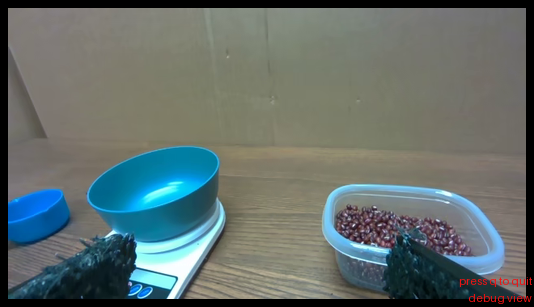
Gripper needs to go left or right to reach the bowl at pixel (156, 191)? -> Left
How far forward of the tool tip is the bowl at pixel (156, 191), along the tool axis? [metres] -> 0.279 metres
